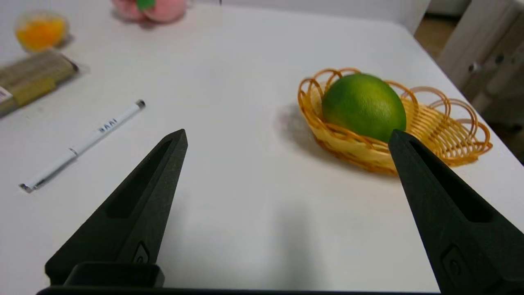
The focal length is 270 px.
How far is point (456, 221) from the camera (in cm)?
7.2
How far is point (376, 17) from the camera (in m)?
0.583
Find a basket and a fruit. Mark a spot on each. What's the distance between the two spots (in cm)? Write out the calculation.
Basket: pixel (446, 126), depth ~ 24.8 cm
Fruit: pixel (364, 105), depth ~ 23.3 cm
Gap in the image plane ~ 8.6 cm
Depth gap = 24.8 - 23.3 = 1.5 cm
Distance = sqrt(gap in the image plane**2 + depth gap**2) = sqrt(8.6**2 + 1.5**2) = 8.7 cm
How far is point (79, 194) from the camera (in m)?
0.232
